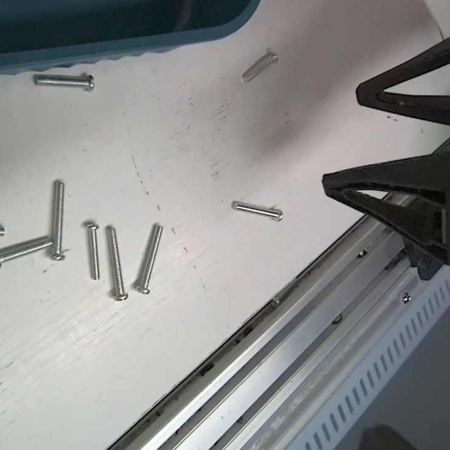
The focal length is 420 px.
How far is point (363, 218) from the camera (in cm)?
38.6
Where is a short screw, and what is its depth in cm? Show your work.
Position in the image: (111, 233)
Edge pixels: (108, 225), (121, 299)
Span in the image = sqrt((121 - 108)^2 + (299 - 225)^2) = 75 px
Actual span: about 4.5 cm
Distance from the camera = focal length * actual span / span in the image = 420 * 4.5 / 75 = 25.2 cm
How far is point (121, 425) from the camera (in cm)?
27.0
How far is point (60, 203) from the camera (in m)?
0.25
